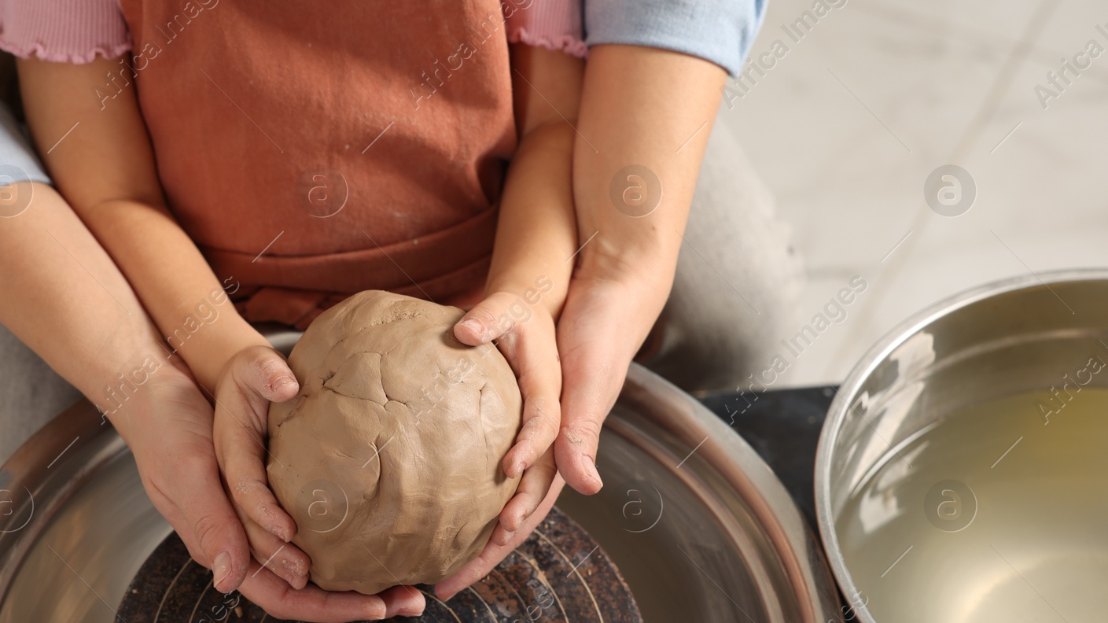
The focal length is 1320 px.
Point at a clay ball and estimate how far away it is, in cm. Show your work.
Pixel: (392, 444)
Edge pixels: (380, 590), (405, 298)
Size in the image = √((405 − 380)² + (590 − 298)²) = 293 px
True size ≈ 15.0 cm
Distance = focal length × true size ÷ size in the image = 1320 × 15.0 ÷ 293 = 67.6 cm
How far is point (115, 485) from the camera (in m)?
0.817
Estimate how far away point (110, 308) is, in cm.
78.2
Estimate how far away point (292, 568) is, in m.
0.688
